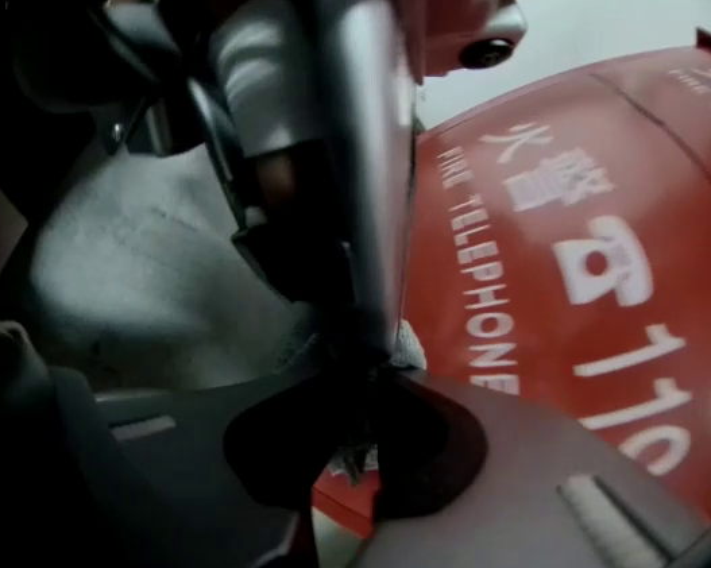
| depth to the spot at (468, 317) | 100 mm |
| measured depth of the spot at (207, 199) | 163 mm |
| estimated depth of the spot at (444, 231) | 126 mm |
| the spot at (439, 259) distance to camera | 123 mm |
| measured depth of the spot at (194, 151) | 154 mm |
